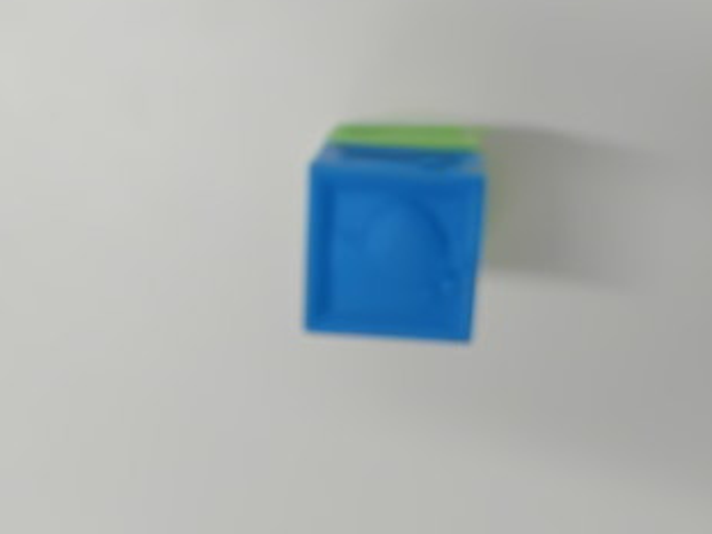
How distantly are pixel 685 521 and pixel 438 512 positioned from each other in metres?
0.10

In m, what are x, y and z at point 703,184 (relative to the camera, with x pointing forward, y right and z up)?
(0.453, 0.136, 0.032)

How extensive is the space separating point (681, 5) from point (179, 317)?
229mm

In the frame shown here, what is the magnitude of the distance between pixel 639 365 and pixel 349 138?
15.2 cm

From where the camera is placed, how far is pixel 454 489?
482 mm

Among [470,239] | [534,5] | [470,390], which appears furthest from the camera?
[470,390]

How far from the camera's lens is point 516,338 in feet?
1.54

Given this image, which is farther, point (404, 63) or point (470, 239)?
point (404, 63)

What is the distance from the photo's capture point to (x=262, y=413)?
0.48m

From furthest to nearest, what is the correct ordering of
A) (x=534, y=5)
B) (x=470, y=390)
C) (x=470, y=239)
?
(x=470, y=390)
(x=534, y=5)
(x=470, y=239)

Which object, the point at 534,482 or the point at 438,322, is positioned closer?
the point at 438,322

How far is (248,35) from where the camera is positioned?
0.45 metres

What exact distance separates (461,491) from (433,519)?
0.02m

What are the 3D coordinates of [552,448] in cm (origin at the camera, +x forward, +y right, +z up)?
(47.6, 8.2, -7.5)

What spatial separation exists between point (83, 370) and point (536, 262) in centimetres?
19.0

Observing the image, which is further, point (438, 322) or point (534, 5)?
point (534, 5)

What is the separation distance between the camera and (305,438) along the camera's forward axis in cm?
48.2

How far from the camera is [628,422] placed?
1.549ft

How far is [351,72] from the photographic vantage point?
0.45m

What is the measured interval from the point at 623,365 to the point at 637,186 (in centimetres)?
7.3

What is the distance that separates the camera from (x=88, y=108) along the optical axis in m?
0.46

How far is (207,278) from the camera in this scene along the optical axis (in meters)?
0.47

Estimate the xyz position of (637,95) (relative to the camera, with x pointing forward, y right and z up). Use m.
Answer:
(0.448, 0.108, 0.066)
